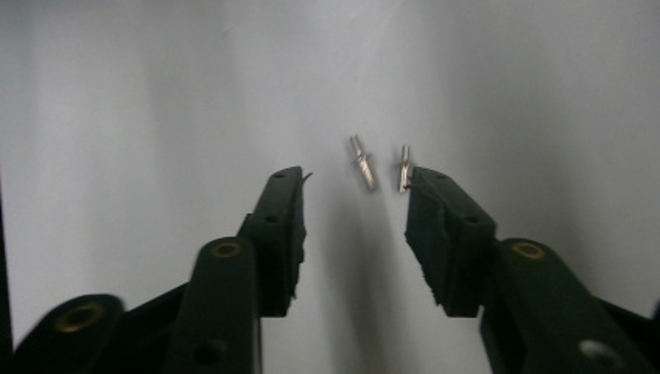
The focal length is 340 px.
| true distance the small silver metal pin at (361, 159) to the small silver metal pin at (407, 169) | 0.7 inches |
